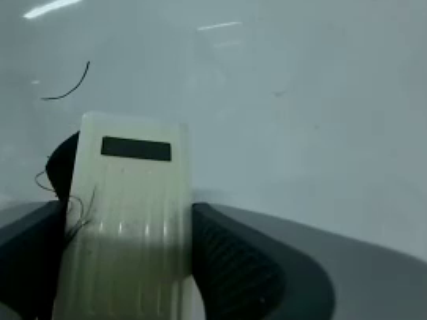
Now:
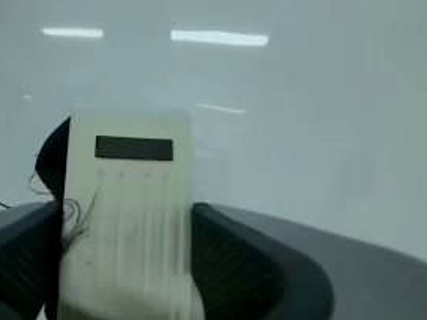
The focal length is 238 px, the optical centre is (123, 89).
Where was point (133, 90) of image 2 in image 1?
[101, 14]
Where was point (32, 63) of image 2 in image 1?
[48, 23]
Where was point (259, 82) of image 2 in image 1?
out of view
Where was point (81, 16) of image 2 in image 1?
out of view
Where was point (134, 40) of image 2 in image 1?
out of view
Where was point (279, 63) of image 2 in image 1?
out of view
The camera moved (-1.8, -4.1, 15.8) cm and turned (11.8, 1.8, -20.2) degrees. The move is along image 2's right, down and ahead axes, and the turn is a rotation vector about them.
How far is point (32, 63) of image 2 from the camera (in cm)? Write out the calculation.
In image 1: (48, 23)
Lens distortion: small
Corrected for the turn = (48, 23) rotated by (-11.8, -1.8, 20.2) degrees = (62, 50)
Parallax in x = 62 − 32 = 30 px
Pixels from centre = 62 − 123 = -61 px
Depth = (focal length × move right − pixels from centre × move ahead) ÷ parallax = (238 × (-1.8) − (-61) × 15.8) ÷ 30 = (-428.4 − (-963.8)) ÷ 30 = 535.4 ÷ 30 = 17.8 cm
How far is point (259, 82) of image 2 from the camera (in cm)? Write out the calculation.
In image 1: out of view, so can't triangulate
Estimated depth ≈ 12.7 cm
